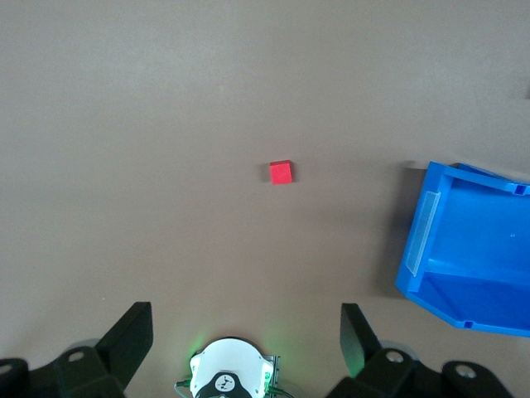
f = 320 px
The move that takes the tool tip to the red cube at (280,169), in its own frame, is 3.2 cm right, 8.4 cm up and 41.0 cm forward.
